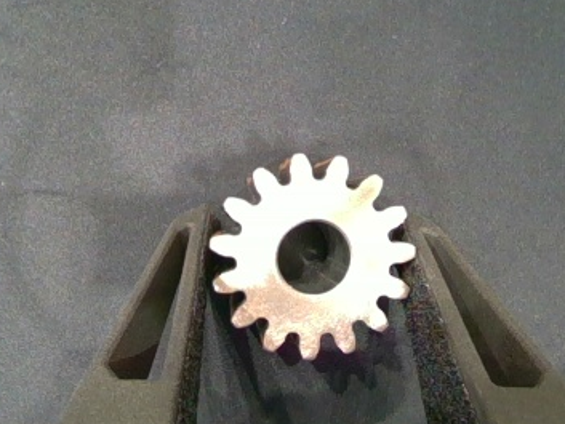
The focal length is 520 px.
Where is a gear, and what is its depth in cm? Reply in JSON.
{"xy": [312, 250], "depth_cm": 12.3}
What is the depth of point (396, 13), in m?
0.129
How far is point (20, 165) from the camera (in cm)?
12.1
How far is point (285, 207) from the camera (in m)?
0.109
